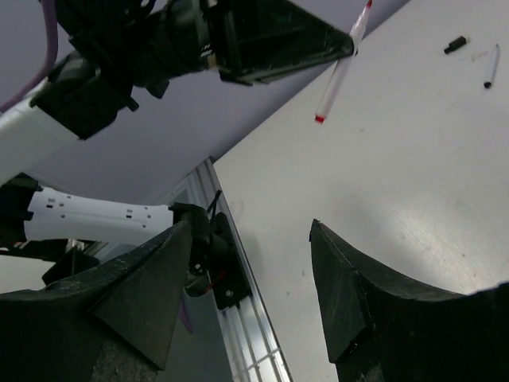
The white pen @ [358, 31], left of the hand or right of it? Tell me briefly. From the hand's current position, the white pen @ [358, 31] is to the right.
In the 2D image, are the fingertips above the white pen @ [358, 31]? No.
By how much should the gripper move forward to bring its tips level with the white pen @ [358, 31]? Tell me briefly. The approach depth from the fingertips to the white pen @ [358, 31] is about 0.147 metres.
